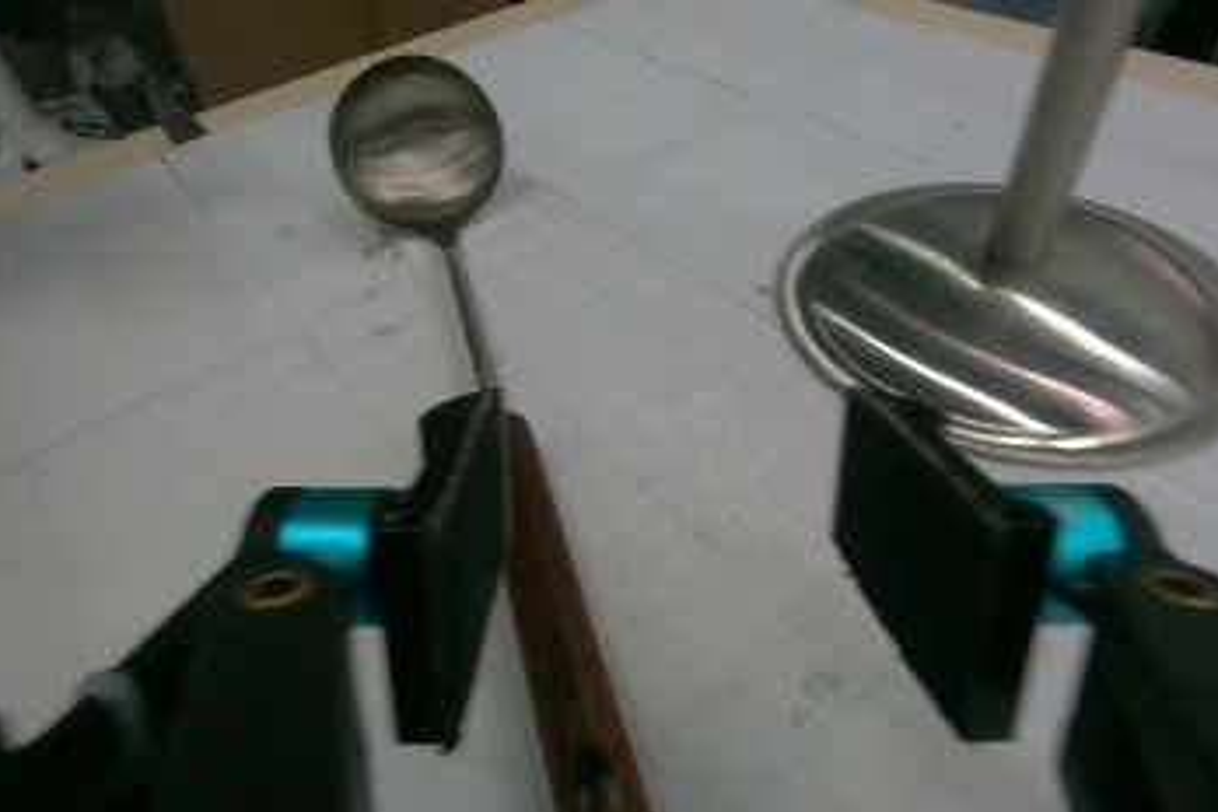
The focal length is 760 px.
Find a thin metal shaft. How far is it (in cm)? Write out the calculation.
Location: (1030, 208)
Edge pixels: (1031, 118), (1091, 138)
Size in the image = sqrt((1091 - 1031)^2 + (138 - 118)^2) = 63 px
True size: about 1.7 cm
Depth = focal length * true size / size in the image = 760 * 1.7 / 63 = 20.5 cm
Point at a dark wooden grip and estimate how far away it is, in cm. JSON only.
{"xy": [603, 806], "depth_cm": 14.1}
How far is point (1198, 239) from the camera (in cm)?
27.3
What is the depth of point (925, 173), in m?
0.321
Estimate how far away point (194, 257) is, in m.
0.325
